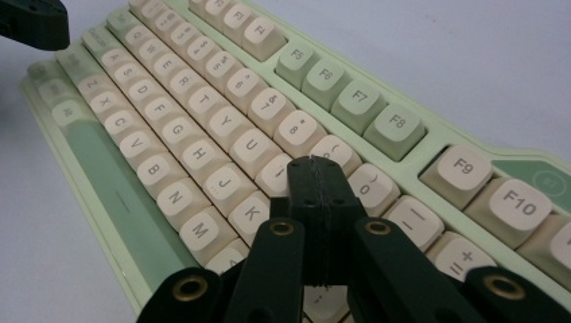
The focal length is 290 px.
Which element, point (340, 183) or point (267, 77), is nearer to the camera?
point (340, 183)

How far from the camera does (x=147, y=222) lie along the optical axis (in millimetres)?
119

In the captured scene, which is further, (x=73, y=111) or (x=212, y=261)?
(x=73, y=111)

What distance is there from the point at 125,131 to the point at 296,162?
88 millimetres

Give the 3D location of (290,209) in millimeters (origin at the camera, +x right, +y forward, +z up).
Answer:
(1, 77, -13)

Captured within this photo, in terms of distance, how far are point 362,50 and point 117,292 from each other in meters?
0.191

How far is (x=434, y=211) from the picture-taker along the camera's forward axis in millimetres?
104

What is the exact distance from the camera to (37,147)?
0.610ft

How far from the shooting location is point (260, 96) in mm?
134

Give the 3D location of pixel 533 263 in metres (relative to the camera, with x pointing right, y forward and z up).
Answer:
(0.079, 0.092, -0.032)

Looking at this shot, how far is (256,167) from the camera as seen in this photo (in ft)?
0.402

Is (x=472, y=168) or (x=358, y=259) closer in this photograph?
(x=358, y=259)

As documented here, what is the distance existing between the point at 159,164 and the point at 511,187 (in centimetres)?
13.4

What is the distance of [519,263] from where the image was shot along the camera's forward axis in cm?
9.3

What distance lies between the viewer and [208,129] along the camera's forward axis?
138 millimetres

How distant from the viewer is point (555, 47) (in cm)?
16.7

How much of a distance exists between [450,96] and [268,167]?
0.113 m
